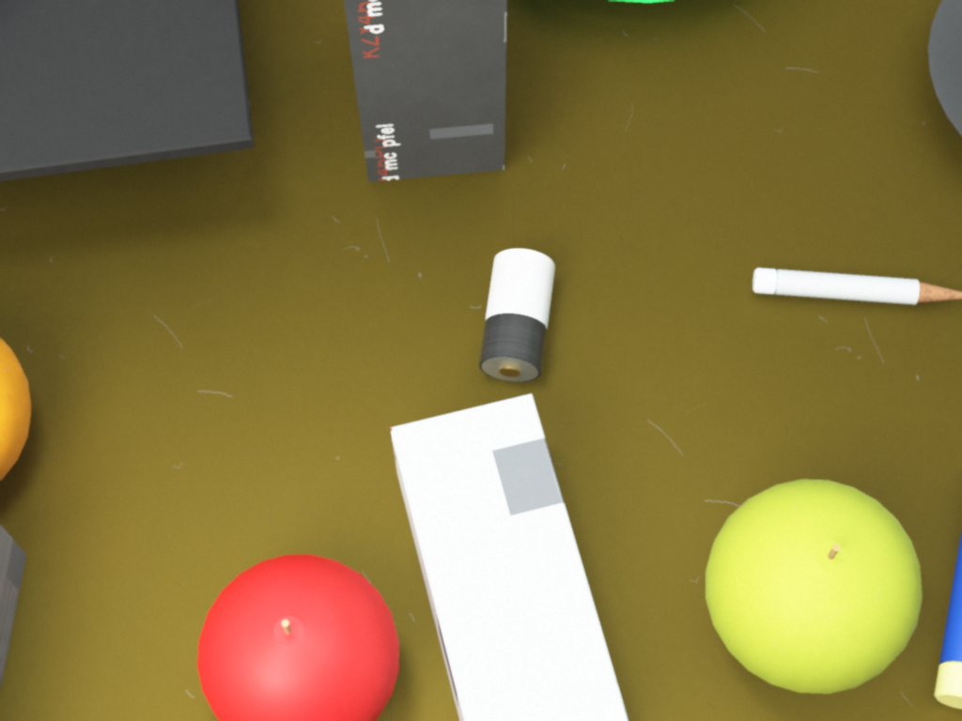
What's the distance from my viewpoint to the pen @ (848, 286) (m)? Just the number.

0.690

Looking at this photo, what's the depth of the battery @ (517, 315) (m)? Just the number.

0.668

is pixel (64, 134) closer than 1 metre to the camera
Write 1 for yes and 0 for no.

1

Measure the pen @ (848, 286) to the battery @ (517, 315), straight line. (Unit: m) Just the number.

0.143

From pixel (463, 35), how far is pixel (436, 73) (m)? Just the number.

0.027

Depth estimate for pixel (463, 35), please. (Unit: m) Just the number.

0.631

